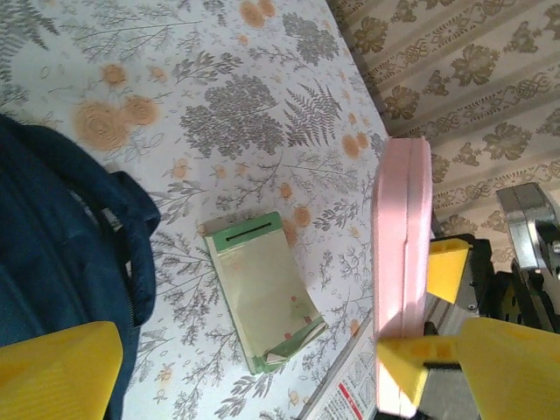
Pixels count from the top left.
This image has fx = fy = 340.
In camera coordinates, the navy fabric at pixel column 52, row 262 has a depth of 20 cm.
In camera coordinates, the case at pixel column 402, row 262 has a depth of 19 cm.
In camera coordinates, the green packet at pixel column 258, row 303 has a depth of 34 cm.
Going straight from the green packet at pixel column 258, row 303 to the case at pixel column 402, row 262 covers 19 cm.
